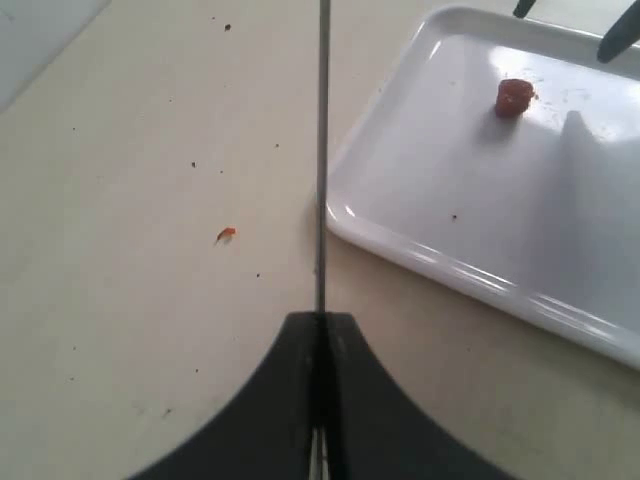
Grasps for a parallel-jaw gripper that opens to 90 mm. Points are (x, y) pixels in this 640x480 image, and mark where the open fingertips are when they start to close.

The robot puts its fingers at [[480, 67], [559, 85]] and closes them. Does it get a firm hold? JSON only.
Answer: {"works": false, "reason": "misses"}

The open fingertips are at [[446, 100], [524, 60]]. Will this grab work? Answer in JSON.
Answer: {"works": false, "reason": "misses"}

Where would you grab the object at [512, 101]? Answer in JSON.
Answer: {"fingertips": [[477, 96], [547, 111]]}

